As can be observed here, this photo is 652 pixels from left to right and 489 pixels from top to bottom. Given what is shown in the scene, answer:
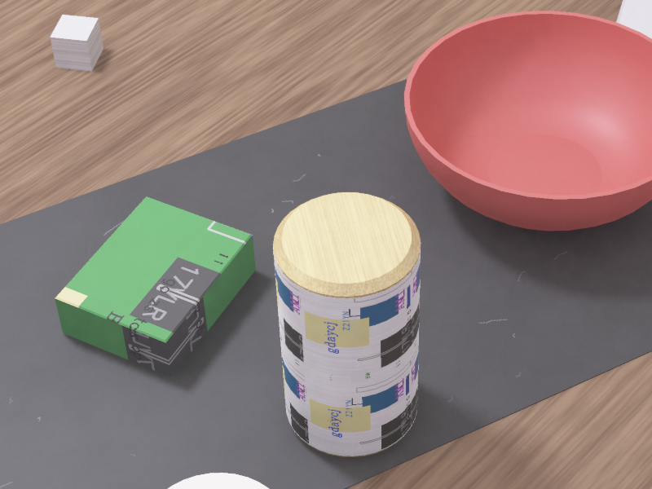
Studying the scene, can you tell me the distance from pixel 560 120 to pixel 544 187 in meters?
0.059

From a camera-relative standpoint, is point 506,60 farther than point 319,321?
Yes

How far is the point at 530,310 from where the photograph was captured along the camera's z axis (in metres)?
0.787

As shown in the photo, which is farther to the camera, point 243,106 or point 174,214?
point 243,106

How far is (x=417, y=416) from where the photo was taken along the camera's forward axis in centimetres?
73.9

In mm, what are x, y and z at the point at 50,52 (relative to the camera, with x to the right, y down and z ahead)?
(-179, -125, 963)

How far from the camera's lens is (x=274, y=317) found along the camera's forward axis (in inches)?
31.09

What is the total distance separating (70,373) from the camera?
30.16 inches

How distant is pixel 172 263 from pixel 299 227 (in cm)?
13.8

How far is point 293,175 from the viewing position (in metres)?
0.869

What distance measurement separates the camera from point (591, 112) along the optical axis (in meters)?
0.884

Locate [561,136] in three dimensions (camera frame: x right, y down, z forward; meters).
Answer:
(0.140, -0.064, 0.881)

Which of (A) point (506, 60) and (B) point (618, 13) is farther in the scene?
(B) point (618, 13)

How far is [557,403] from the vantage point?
2.439ft

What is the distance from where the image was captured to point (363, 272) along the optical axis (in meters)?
0.641

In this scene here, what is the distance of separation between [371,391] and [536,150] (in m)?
0.248

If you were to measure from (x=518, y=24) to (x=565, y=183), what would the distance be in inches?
4.05
